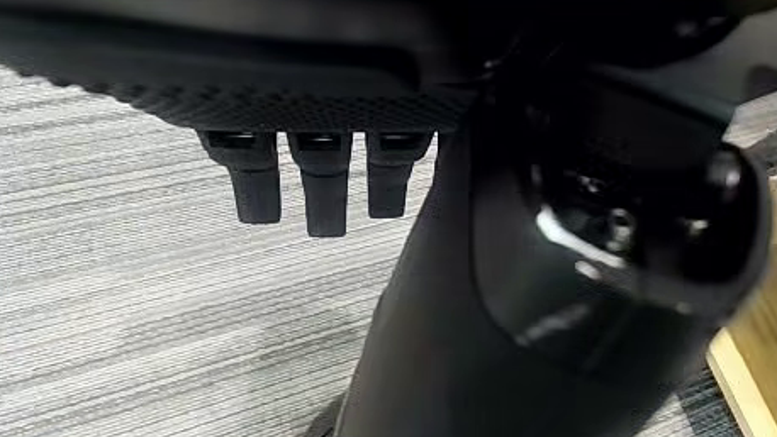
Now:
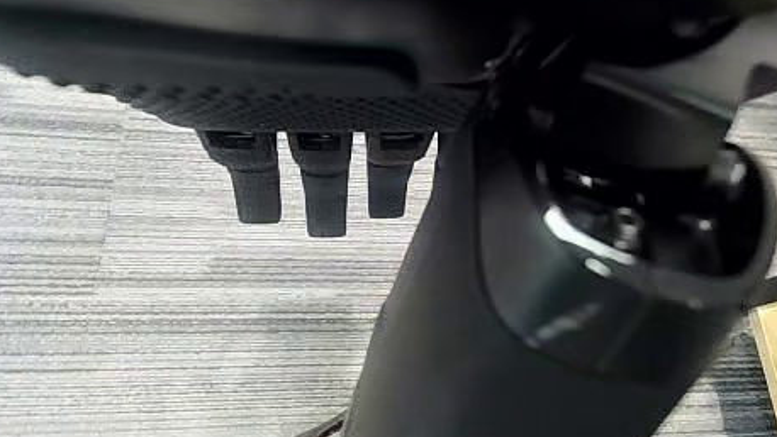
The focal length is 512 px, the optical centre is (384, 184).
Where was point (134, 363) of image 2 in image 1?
out of view
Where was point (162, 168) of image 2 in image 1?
[42, 254]
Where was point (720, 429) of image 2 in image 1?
hidden
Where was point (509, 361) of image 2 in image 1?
on the gripper
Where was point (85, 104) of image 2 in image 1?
out of view
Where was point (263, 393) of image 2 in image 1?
out of view
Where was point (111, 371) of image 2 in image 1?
out of view
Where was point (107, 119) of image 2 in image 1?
out of view
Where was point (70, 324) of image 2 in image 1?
out of view
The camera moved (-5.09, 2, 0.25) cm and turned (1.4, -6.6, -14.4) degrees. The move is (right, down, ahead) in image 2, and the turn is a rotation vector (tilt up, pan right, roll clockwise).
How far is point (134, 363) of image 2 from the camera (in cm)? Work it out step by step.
In image 1: out of view, so can't triangulate
Depth by eye: about 48.4 cm
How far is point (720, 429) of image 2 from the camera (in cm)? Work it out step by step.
In image 1: hidden, so can't triangulate
Depth by eye: about 56.1 cm
